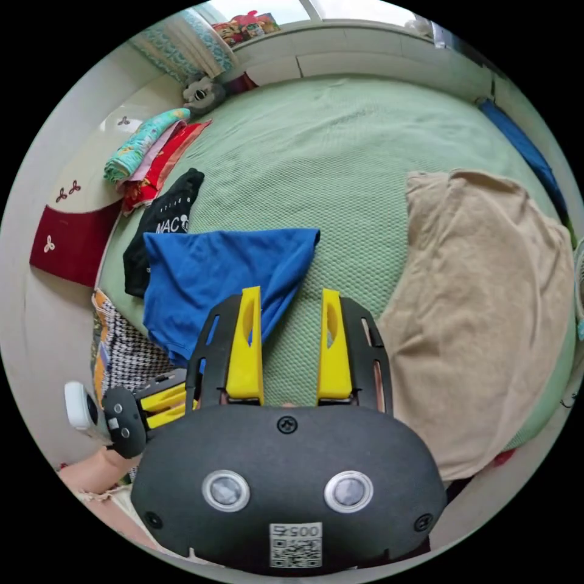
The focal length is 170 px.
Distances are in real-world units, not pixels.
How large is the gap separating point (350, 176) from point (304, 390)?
40.4cm

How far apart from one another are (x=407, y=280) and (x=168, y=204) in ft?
2.022

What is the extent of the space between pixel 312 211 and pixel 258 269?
14.8cm

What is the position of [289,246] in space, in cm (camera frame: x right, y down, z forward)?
(-0.6, -8.4, 28.5)

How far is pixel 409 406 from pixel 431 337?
0.064 m

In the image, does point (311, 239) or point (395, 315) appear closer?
point (395, 315)

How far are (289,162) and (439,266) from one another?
0.392m

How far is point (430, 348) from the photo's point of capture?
0.112 m

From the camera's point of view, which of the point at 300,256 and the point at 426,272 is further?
the point at 300,256

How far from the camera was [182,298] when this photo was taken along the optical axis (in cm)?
35.3

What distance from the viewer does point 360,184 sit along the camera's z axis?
0.274 m

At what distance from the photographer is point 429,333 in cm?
11.5

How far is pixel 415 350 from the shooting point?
4.76 inches

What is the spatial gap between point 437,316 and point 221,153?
73.5 cm

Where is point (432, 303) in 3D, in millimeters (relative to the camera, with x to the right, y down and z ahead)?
(121, 7, 118)

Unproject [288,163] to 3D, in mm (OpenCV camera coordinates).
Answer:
(-10, -318, 339)

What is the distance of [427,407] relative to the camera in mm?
99

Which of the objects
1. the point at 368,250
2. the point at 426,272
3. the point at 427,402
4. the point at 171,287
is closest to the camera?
the point at 427,402

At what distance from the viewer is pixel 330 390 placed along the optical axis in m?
0.060

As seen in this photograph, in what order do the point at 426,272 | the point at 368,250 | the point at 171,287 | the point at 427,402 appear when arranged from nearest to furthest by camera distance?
the point at 427,402, the point at 426,272, the point at 368,250, the point at 171,287

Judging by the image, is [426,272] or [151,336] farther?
[151,336]

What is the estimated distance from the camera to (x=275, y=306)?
0.260 metres

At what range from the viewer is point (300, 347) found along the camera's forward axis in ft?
0.846
